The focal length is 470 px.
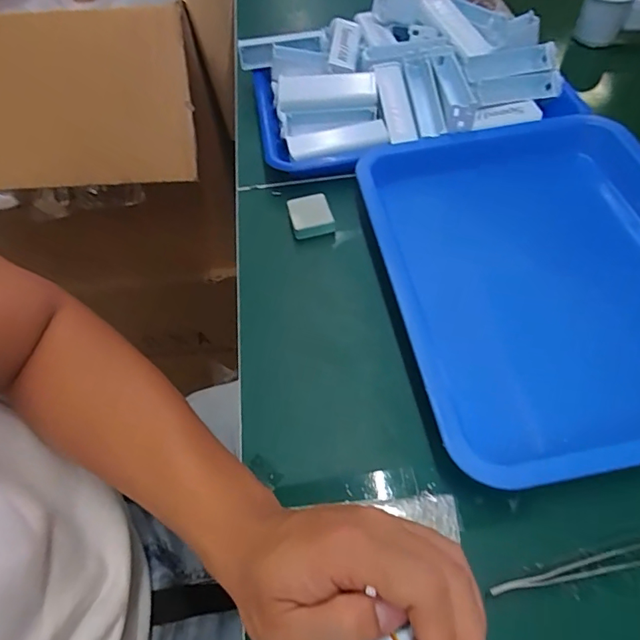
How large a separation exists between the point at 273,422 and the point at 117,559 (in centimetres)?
13.8

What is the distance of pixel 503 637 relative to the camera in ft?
0.82

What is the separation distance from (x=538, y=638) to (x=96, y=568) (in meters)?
0.27

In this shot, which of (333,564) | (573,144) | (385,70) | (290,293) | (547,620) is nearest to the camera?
(333,564)

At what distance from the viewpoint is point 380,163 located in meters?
0.45

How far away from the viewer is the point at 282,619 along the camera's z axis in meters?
0.20

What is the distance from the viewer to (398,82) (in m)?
0.50

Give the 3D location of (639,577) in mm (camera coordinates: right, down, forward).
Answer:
(183, 147, 259)

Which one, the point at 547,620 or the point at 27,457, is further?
the point at 27,457

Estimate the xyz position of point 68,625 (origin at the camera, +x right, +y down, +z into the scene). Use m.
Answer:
(-0.145, 0.176, 0.270)

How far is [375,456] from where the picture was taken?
0.32m

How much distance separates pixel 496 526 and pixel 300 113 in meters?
0.42

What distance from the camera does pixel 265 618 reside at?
0.671 ft

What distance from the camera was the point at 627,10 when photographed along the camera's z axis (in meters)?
0.58

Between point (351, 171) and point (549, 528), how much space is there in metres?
0.35

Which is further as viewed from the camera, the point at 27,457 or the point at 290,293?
the point at 290,293

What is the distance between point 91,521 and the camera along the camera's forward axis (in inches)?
12.80

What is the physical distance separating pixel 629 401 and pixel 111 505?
0.45 m

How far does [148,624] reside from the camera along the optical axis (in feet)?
1.16

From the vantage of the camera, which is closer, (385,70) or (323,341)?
(323,341)

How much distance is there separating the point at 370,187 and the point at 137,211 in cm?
36.1

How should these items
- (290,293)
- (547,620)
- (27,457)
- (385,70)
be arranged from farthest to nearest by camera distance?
(385,70), (290,293), (27,457), (547,620)

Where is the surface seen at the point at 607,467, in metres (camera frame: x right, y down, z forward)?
(0.170, 0.087, 0.270)
